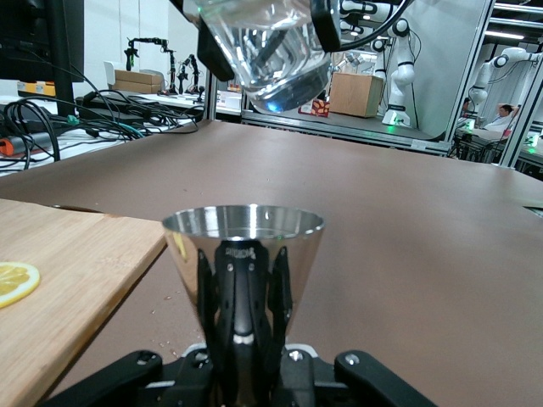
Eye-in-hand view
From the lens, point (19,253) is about 27.4 centimeters away.
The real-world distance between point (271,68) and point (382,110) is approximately 278.2 centimeters.
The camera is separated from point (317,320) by 27.4 centimeters.
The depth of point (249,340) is 9.2 centimeters.
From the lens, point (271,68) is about 26.5 centimeters away.
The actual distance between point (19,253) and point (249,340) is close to 27.6 centimeters.
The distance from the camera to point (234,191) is 55.7 centimeters.
